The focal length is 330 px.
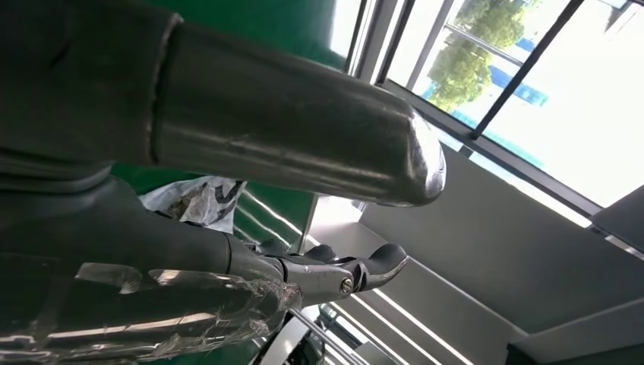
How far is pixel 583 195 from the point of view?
2712 millimetres

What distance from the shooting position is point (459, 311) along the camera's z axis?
12.223 feet

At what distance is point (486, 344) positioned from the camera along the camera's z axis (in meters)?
3.638

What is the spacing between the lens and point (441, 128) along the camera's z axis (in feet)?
9.837

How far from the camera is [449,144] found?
299.7 cm
